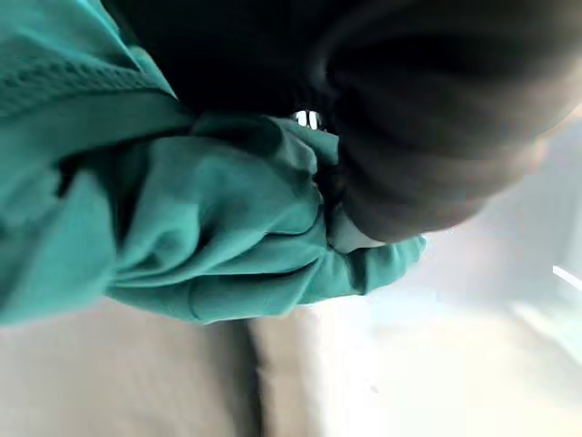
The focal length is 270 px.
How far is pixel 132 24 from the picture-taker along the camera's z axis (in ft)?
0.24

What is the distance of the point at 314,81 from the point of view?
0.07 meters

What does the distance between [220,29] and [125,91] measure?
0.03m

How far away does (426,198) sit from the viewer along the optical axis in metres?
0.07

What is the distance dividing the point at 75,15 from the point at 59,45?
1.2 cm

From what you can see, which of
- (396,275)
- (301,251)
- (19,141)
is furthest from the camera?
(396,275)

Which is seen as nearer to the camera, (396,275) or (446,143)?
(446,143)

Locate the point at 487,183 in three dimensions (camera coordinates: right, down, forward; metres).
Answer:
(0.047, -0.011, 0.068)

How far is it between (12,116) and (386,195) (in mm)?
86

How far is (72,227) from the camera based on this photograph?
0.06m

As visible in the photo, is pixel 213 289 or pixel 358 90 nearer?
pixel 358 90

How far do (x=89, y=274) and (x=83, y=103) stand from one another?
0.04 metres

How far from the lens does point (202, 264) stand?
71mm

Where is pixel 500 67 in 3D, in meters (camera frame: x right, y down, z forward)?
(0.035, -0.028, 0.048)

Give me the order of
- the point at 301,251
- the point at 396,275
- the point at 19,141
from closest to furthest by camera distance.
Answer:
the point at 19,141, the point at 301,251, the point at 396,275

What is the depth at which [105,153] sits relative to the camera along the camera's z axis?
6.7 centimetres

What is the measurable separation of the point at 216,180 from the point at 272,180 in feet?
0.05

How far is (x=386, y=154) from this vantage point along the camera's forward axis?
0.07 meters

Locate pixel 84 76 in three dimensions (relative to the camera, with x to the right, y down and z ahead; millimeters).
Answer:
(-49, -34, 63)

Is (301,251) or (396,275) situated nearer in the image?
(301,251)

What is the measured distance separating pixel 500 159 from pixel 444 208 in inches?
0.65

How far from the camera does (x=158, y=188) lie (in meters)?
0.06

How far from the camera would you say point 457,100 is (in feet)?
0.17
